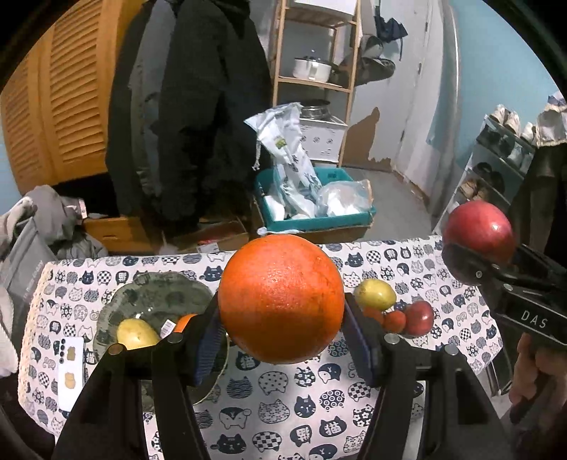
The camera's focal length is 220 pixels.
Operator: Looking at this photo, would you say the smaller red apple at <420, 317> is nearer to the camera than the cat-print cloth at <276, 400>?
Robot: No.
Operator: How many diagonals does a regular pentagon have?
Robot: A regular pentagon has five diagonals.
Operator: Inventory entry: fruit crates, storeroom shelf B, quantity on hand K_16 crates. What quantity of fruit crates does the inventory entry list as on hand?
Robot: The entry lists K_16 crates on hand.
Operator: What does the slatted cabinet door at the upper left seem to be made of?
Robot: Wood, by the look of it.
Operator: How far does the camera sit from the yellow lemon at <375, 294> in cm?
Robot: The yellow lemon at <375, 294> sits about 36.2 cm away.
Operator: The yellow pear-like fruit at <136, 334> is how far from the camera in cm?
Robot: Somewhere near 24.9 cm.
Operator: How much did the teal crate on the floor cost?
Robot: I can't tell the crate's price from the photo.
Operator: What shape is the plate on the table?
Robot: The plate is round.
